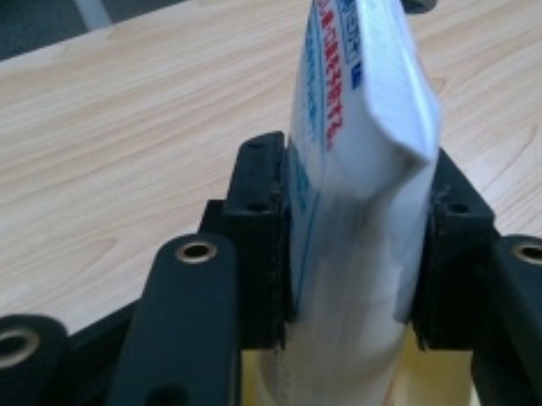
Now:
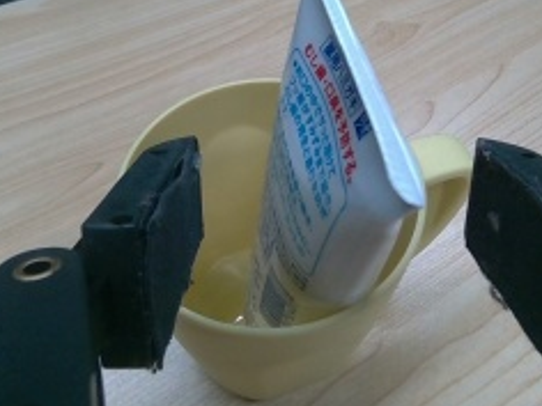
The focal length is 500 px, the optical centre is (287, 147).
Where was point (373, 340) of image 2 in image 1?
out of view
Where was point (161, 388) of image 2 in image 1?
out of view
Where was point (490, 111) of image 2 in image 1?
[524, 180]
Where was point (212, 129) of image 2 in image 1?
hidden
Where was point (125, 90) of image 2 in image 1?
[139, 155]
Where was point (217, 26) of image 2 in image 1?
[235, 81]
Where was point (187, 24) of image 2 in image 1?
[204, 78]
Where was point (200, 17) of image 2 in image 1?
[218, 71]
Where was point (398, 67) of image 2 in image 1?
hidden
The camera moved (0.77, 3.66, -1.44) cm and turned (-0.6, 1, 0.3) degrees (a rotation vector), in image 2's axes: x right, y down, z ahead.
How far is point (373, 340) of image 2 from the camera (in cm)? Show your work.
Same point in image 1: out of view, so can't triangulate
Estimated depth ≈ 21.2 cm
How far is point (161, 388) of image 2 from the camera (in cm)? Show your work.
Same point in image 1: out of view, so can't triangulate
Estimated depth ≈ 19.8 cm
